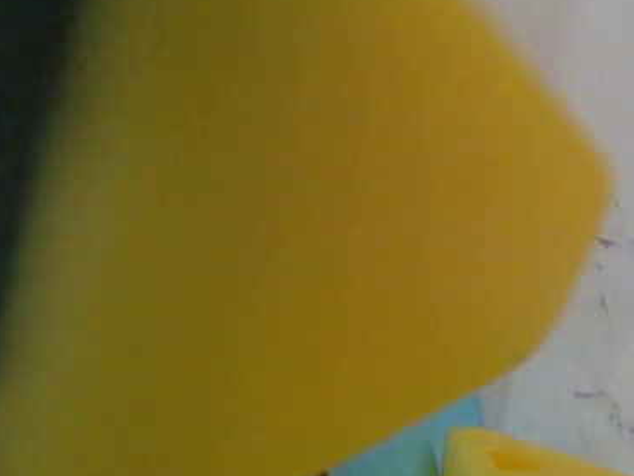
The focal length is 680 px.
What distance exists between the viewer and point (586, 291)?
0.167 meters

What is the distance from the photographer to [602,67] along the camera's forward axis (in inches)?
7.32

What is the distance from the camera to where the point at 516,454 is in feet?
0.266

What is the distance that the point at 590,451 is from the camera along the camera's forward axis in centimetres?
15.5

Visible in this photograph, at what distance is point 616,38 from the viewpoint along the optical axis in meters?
0.187

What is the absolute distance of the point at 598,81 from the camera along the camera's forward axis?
185 mm

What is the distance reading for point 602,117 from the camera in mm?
181

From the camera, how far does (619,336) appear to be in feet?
0.527

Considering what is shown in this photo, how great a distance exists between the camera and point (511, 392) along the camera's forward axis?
166 millimetres
